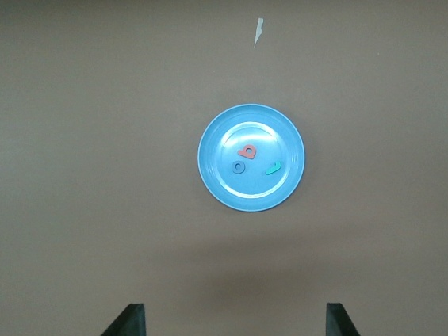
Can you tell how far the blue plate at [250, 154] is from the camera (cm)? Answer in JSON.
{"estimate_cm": 58.6}

